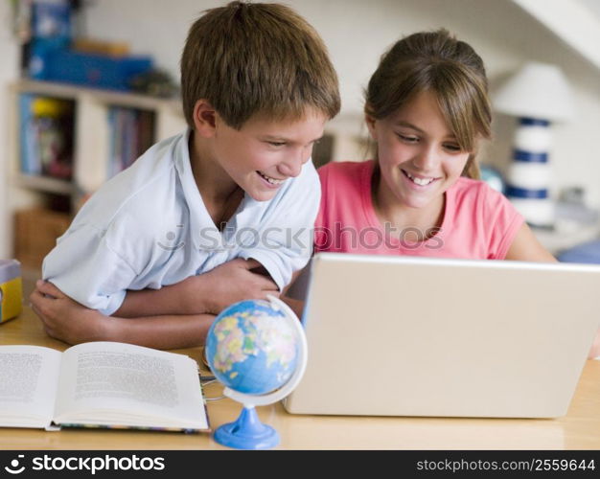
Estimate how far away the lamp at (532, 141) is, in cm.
375.8
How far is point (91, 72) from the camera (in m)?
4.741
